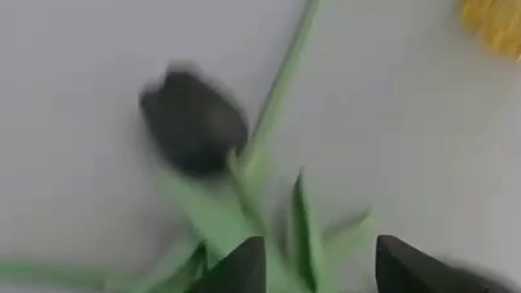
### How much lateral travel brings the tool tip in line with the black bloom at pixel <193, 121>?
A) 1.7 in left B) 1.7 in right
A)

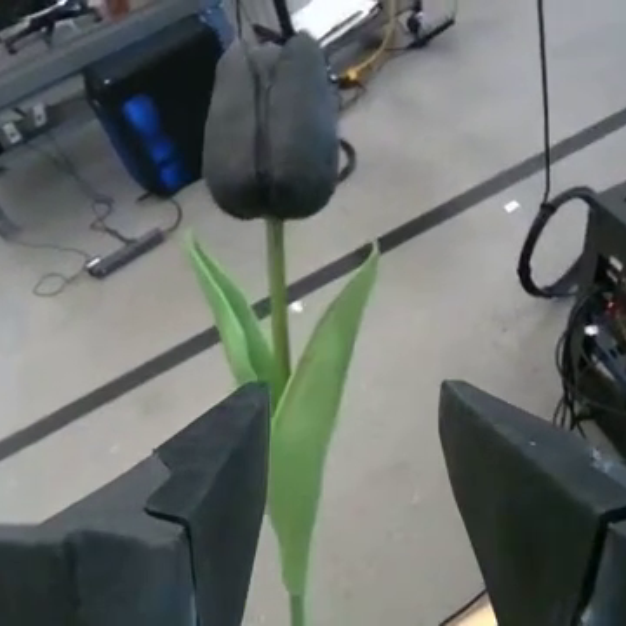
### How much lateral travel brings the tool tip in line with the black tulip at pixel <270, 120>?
0.7 in left

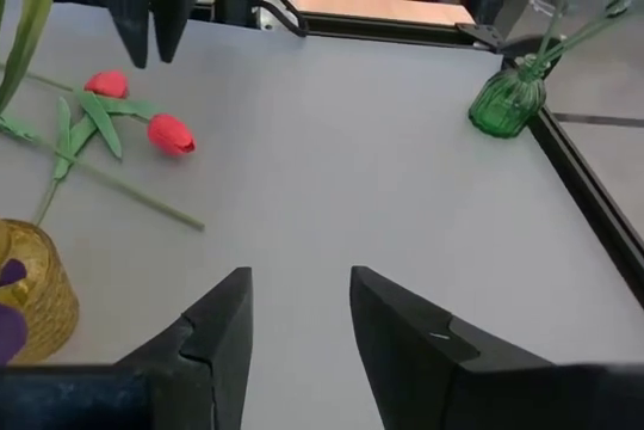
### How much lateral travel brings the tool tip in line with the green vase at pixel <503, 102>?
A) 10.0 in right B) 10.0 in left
A)

